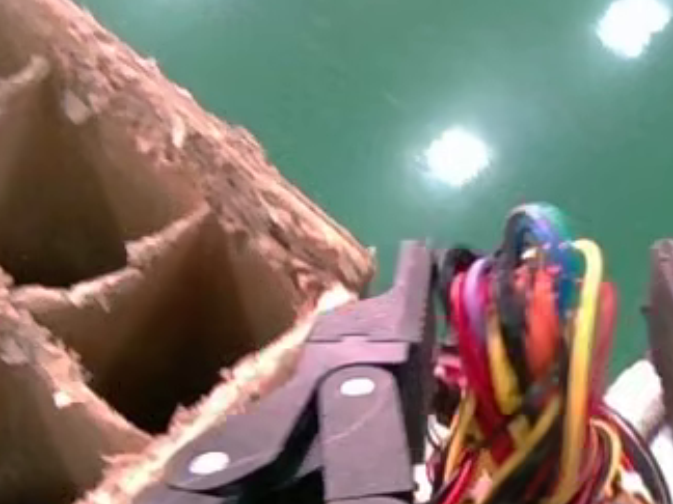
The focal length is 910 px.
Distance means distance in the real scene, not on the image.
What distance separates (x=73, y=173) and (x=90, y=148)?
20 mm

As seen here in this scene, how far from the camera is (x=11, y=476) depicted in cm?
40.3

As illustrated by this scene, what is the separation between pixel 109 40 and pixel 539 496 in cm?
29.8

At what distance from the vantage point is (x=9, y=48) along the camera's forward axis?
0.43 m

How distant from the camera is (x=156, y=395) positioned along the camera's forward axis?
1.412ft

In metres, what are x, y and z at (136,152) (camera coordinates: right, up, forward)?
(-0.083, 0.042, 0.403)

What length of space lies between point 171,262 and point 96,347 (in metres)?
0.04

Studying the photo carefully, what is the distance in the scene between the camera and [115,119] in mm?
402

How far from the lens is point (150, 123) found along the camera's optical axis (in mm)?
386

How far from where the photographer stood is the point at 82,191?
44.4 centimetres

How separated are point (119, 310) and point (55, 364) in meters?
0.04

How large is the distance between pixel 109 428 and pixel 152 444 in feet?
0.07

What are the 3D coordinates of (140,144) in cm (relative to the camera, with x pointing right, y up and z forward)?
(-8.0, 4.5, 39.8)

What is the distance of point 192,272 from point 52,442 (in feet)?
0.27

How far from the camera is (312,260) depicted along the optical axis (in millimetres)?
354

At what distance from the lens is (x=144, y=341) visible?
0.40m

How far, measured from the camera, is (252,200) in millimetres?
363

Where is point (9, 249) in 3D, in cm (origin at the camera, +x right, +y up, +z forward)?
(-15.1, 0.1, 45.5)
